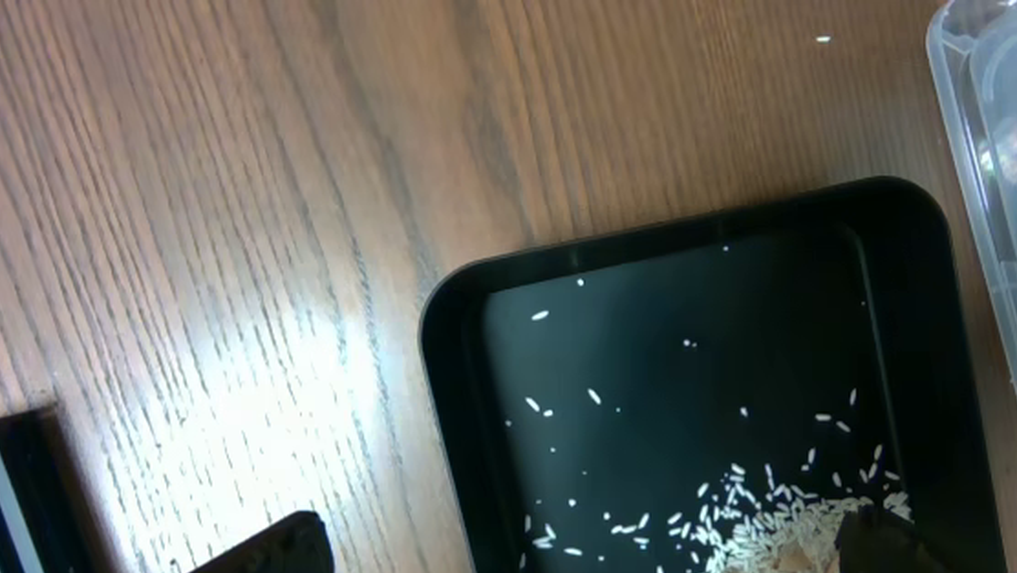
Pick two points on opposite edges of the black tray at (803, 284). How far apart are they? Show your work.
Physical span ~ 19.0 cm
Edges: (449, 462), (968, 369)
Span in the image = sqrt((968 - 449)**2 + (462 - 369)**2) = 527 px
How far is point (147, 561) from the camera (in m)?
0.232
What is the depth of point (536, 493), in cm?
24.0
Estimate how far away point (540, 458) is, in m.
0.239
